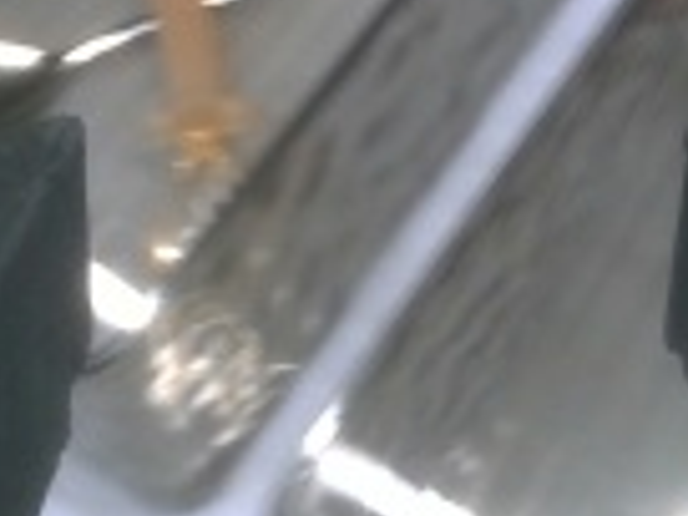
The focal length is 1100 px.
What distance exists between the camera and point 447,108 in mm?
246

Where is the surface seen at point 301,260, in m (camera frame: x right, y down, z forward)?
(-0.008, 0.000, 0.212)

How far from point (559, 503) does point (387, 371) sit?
0.075 m

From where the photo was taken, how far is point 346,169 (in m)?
0.211

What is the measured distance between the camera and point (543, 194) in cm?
19.8

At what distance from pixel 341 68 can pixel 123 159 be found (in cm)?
10.2

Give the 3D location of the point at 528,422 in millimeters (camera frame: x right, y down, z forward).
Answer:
(38, 33, 236)

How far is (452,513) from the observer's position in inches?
8.89

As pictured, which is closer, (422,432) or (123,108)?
(422,432)

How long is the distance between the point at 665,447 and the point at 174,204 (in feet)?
0.402

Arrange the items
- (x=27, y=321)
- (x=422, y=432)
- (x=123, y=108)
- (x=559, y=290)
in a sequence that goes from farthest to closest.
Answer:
(x=123, y=108), (x=559, y=290), (x=422, y=432), (x=27, y=321)

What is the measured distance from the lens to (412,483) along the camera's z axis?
0.206m

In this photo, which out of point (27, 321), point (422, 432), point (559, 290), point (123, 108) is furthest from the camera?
point (123, 108)

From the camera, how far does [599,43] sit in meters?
0.189

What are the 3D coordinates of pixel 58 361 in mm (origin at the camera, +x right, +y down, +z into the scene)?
(-23, 8, 89)

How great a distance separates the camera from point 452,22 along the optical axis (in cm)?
22.5

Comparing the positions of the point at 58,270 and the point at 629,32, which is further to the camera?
the point at 629,32

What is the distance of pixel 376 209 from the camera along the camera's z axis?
0.237 m

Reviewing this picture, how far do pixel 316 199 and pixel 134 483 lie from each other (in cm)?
7.2

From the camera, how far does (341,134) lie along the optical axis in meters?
0.201

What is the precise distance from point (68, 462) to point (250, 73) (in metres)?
0.109

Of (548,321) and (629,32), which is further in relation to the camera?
(548,321)

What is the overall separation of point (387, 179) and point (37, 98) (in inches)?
4.22
